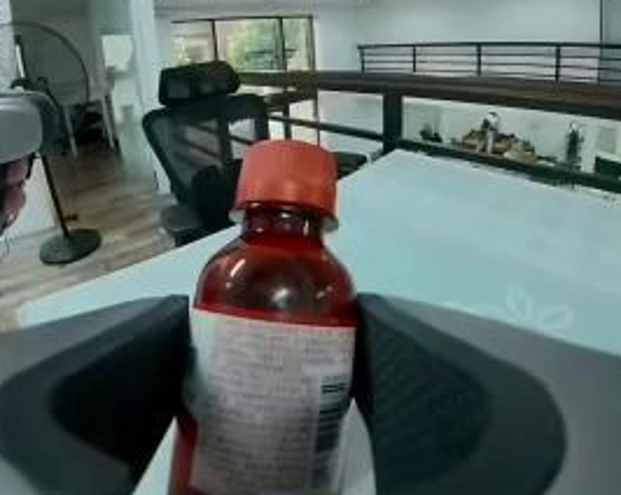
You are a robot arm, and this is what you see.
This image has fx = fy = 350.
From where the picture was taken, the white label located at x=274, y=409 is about 3.6 inches away.
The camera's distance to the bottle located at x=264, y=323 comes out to 3.5 inches.
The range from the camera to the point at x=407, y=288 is 22.0 inches.
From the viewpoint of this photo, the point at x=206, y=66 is 51.2 inches away.
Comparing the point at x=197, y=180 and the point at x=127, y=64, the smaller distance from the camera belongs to the point at x=197, y=180.
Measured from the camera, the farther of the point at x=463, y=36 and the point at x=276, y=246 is the point at x=463, y=36.
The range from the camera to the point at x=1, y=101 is 4.1 inches.
